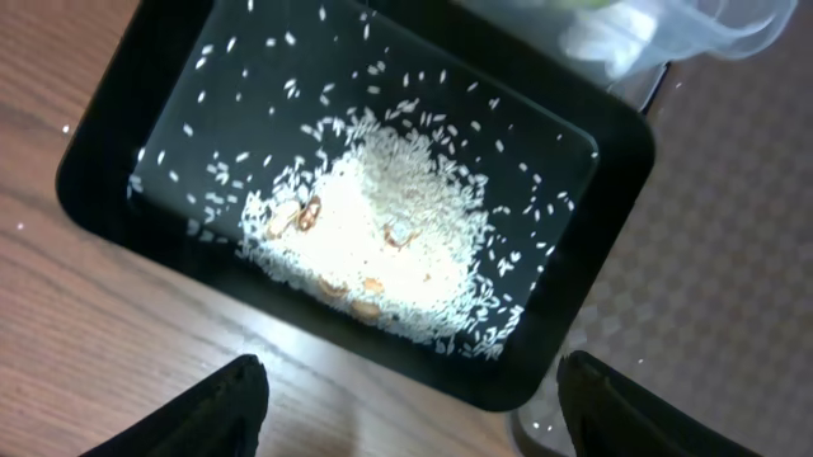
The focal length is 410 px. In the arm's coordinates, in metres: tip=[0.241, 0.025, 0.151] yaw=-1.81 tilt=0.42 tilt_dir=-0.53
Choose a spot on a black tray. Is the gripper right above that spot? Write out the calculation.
Black tray: pixel (128, 191)
Where the gripper would land: (375, 270)
Error right in the picture ≈ -0.141 m
Error up in the picture ≈ 0.046 m
Picture right, in the arm's axes = (cos(yaw), sin(yaw)) = (cos(-1.81), sin(-1.81)) = (-0.237, -0.972)
Picture up, in the arm's axes = (-sin(yaw), cos(yaw)) = (0.972, -0.237)
Move = error right * picture right + error up * picture up = -0.141 * (-0.237, -0.972) + 0.046 * (0.972, -0.237) = (0.078, 0.126) m
New position = tip + move = (0.241, 0.025) + (0.078, 0.126) = (0.319, 0.151) m
Distance to move = sqrt(0.078^2 + 0.126^2) = 0.148 m
Lined up (within 0.02 m)? 0.148 >= 0.02, so no
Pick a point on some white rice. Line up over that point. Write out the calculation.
White rice: pixel (370, 241)
Where the gripper would land: (375, 270)
Error right in the picture ≈ -0.002 m
Error up in the picture ≈ 0.017 m
Picture right, in the arm's axes = (cos(yaw), sin(yaw)) = (cos(-1.81), sin(-1.81)) = (-0.237, -0.972)
Picture up, in the arm's axes = (-sin(yaw), cos(yaw)) = (0.972, -0.237)
Move = error right * picture right + error up * picture up = -0.002 * (-0.237, -0.972) + 0.017 * (0.972, -0.237) = (0.017, -0.002) m
New position = tip + move = (0.241, 0.025) + (0.017, -0.002) = (0.258, 0.023) m
Distance to move = sqrt(0.017^2 + (-0.002)^2) = 0.017 m
Lined up to begin with (within 0.02 m)? 0.017 < 0.02, so yes
